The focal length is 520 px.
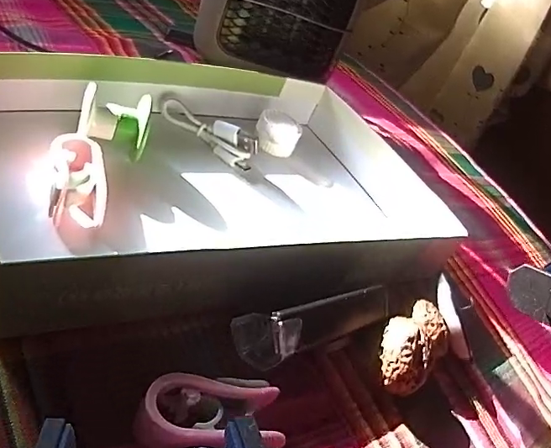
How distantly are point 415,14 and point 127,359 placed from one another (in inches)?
33.27

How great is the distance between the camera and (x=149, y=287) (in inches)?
6.55

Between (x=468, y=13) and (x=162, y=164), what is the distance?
782 mm

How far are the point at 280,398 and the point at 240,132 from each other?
6.23 inches

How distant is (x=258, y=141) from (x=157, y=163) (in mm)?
79

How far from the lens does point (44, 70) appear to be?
9.37 inches

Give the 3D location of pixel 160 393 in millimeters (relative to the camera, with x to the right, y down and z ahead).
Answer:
(-33, 51, 146)

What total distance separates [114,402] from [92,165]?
0.343 feet

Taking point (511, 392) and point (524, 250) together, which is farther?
point (524, 250)

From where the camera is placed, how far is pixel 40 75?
9.40 inches

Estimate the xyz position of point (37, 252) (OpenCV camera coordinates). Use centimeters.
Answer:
(-8.9, 0.9, 18.0)

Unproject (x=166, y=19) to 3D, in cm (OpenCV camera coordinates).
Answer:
(-9.2, -19.5, 45.5)

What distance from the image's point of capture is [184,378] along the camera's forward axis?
0.497 ft

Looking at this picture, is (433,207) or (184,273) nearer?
(184,273)

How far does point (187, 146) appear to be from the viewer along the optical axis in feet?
0.924

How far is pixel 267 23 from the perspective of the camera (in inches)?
14.56

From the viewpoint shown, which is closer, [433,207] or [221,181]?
[221,181]

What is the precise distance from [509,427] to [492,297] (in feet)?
0.340

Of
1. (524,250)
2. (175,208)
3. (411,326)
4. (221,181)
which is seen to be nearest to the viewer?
(411,326)

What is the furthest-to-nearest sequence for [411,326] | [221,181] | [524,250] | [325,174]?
[524,250], [325,174], [221,181], [411,326]

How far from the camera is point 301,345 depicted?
181 mm

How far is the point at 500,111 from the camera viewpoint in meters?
1.022

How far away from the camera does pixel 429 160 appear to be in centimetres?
45.2
